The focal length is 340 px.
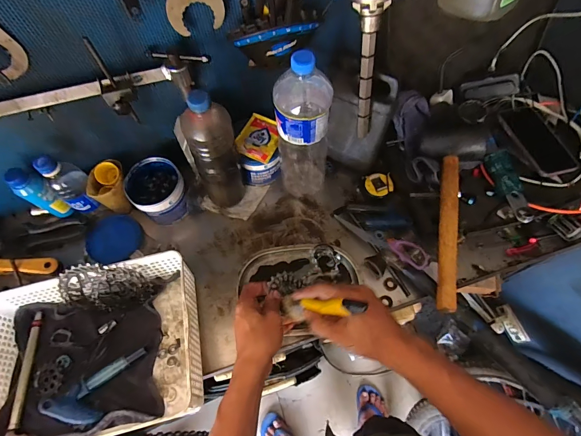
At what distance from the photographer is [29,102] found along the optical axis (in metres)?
0.478

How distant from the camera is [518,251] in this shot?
59.0cm

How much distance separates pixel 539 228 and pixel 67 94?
850mm

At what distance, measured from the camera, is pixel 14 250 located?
67.4 centimetres

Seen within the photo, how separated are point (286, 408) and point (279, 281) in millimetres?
941

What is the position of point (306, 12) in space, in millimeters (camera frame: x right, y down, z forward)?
(23, -293, 478)

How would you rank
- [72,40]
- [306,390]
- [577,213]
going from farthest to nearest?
1. [306,390]
2. [577,213]
3. [72,40]

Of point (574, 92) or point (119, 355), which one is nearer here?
point (119, 355)

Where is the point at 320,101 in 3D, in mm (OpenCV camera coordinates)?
(45, -174, 500)

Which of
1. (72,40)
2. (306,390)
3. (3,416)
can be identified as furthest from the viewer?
(306,390)

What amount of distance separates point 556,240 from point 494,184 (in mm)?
175

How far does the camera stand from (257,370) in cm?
41.5

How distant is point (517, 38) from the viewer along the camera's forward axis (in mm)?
629

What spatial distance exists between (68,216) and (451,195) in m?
0.721

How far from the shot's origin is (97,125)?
0.581 m

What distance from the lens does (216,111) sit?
493mm

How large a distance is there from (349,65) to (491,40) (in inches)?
11.12

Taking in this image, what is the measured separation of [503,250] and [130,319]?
0.677 m

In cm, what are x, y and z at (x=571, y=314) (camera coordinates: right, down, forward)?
(69.8, 24.0, 83.3)

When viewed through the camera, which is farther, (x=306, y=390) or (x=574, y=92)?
(x=306, y=390)

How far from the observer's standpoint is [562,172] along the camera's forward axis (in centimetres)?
58.2

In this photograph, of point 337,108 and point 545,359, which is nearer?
point 337,108

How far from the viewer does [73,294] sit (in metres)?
0.578
